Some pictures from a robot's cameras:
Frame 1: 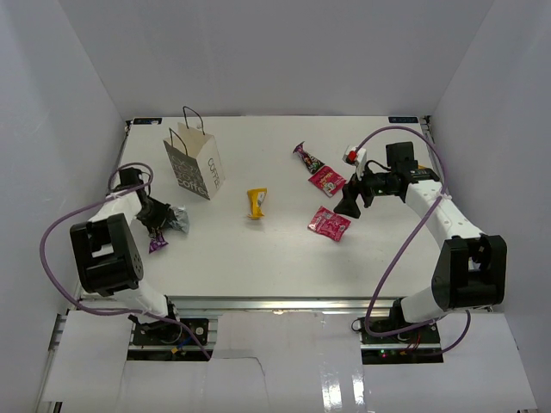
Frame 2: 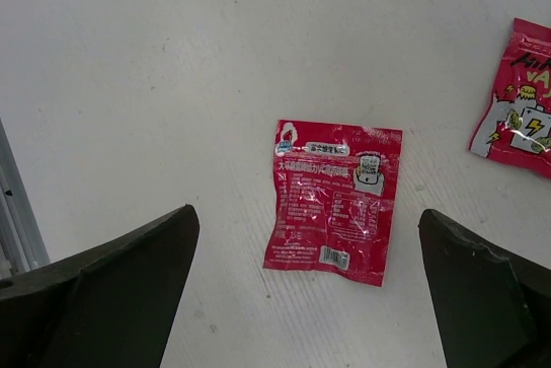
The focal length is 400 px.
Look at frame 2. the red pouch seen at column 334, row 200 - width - 0.082 m
